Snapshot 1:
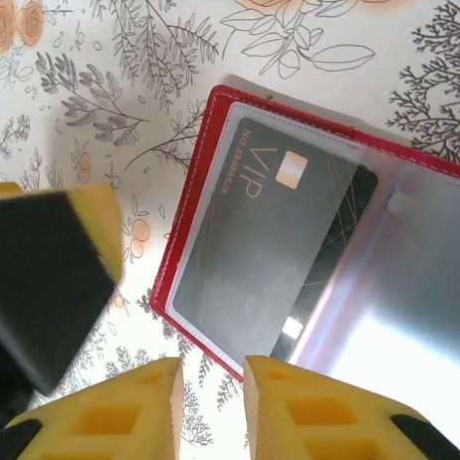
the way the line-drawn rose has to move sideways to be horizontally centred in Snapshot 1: right.
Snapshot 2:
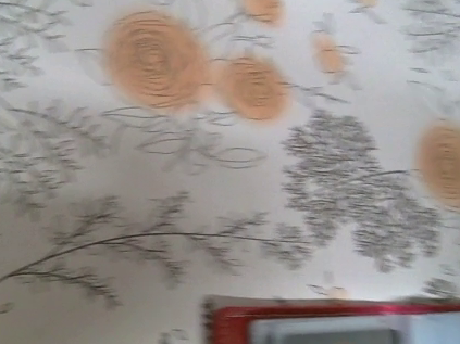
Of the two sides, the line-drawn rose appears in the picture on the left.
